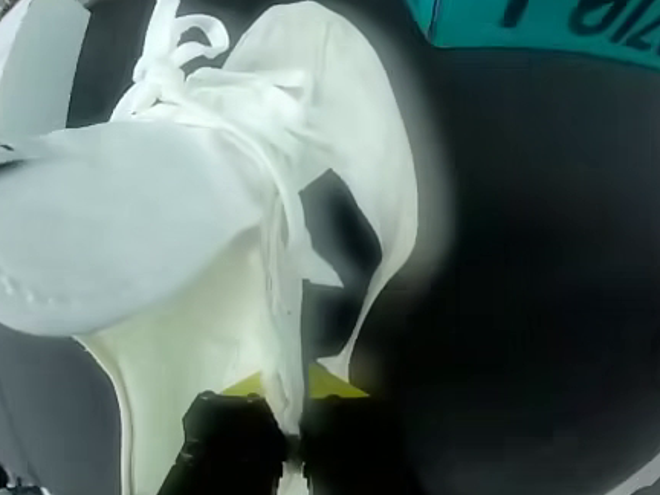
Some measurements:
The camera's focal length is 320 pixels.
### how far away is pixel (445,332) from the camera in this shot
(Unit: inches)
Roughly 7.1 inches from the viewpoint.

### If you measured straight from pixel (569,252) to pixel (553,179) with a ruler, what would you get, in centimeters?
That's roughly 4.9 centimeters.

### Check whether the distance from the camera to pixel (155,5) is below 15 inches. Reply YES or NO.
YES

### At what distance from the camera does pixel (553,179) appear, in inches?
Roughly 6.9 inches.

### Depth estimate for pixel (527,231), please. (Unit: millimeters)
Pixel (527,231) sits about 177 millimeters away.

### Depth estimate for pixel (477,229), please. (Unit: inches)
7.1 inches.

